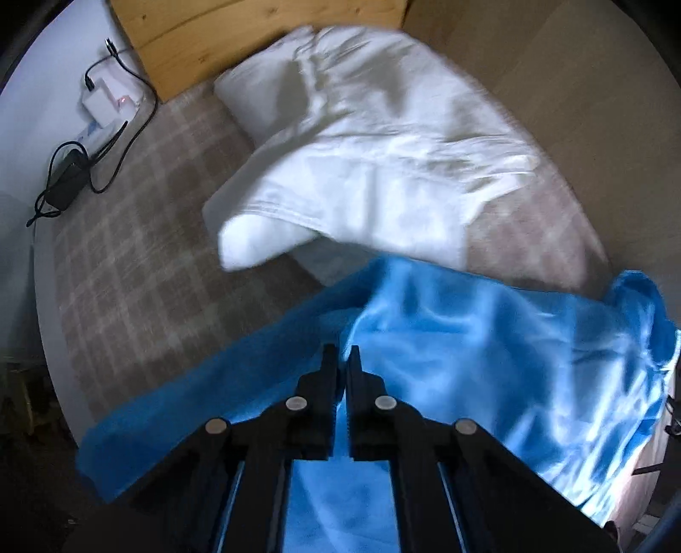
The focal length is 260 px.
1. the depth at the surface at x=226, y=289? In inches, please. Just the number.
6.2
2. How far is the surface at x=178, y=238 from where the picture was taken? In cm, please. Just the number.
16.3
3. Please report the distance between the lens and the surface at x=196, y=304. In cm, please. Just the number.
15.5
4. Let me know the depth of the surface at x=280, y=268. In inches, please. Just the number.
6.3
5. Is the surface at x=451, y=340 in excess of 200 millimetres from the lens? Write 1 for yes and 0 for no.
0
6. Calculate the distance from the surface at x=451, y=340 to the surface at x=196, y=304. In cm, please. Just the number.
16.5
